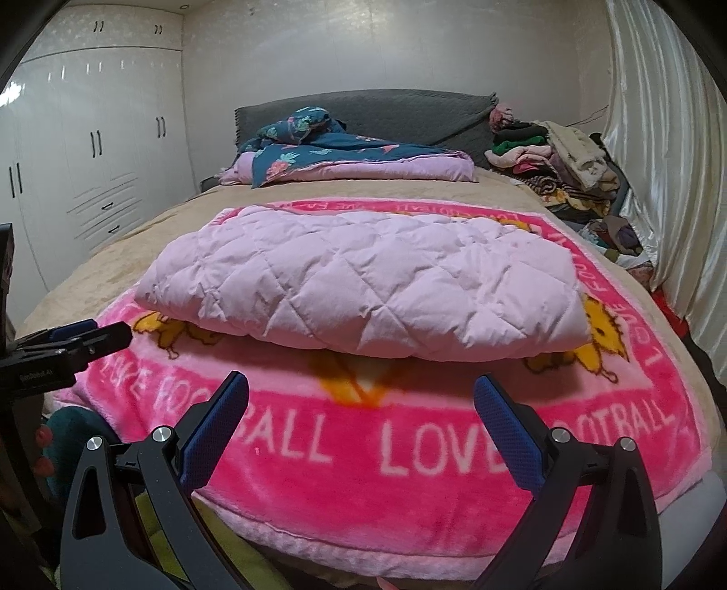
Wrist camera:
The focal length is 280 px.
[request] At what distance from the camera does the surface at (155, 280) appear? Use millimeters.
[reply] The depth is 302 millimeters.
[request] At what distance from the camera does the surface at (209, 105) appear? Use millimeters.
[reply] The depth is 1990 millimeters.
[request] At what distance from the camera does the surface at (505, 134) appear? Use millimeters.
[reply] The depth is 1459 millimeters.
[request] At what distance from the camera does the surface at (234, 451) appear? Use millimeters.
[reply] The depth is 211 millimeters.
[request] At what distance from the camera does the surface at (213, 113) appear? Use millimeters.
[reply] The depth is 2042 millimeters.
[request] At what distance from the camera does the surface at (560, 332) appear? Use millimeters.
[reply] The depth is 209 millimeters.
